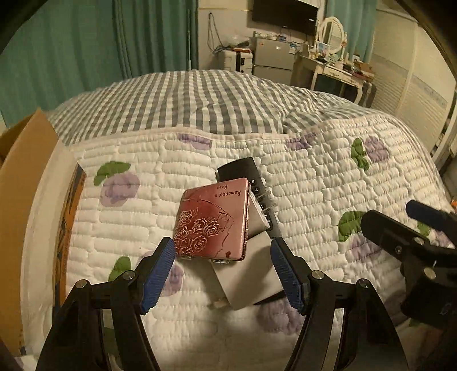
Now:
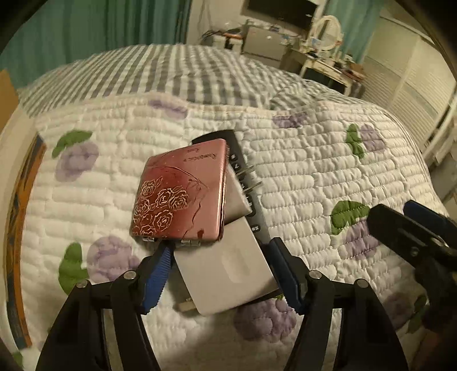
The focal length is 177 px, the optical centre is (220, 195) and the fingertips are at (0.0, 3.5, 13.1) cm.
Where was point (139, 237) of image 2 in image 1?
[178, 256]
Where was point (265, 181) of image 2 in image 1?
[280, 199]
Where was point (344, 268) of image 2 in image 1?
[351, 270]
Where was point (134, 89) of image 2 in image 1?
[161, 123]
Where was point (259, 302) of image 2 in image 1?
[277, 300]
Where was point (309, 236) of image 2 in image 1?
[319, 244]
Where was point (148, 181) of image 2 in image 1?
[185, 211]
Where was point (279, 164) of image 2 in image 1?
[292, 184]
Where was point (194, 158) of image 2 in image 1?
[223, 194]
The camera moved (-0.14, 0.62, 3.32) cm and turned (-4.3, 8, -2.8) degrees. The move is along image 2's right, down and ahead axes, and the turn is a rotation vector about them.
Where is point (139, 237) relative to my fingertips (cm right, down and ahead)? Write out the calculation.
Same point in image 1: (178, 256)
Lens distortion: too large to triangulate
Estimated depth ≈ 11.6 cm
Right of the camera ≈ -5.9 cm
Down from the camera ≈ 3.1 cm
Offset = (right, down, depth) − fingertips = (-5.9, 3.1, 11.6) − (0.0, 3.5, 13.1) = (-5.9, -0.4, -1.5) cm
Would closing now pinch that exact spot? no
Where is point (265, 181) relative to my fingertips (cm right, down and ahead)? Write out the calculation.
Same point in image 1: (280, 199)
Lens distortion: too large to triangulate
Estimated depth ≈ 15.5 cm
Right of the camera = (x − centre x) × depth / focal length = (265 − 220) × 15.5 / 177 = 3.9 cm
Down from the camera = (y − centre y) × depth / focal length = (181 − 195) × 15.5 / 177 = -1.2 cm
Offset = (right, down, depth) − fingertips = (3.9, -1.2, 15.5) − (0.0, 3.5, 13.1) = (3.9, -4.7, 2.4) cm
Would closing now pinch that exact spot? no
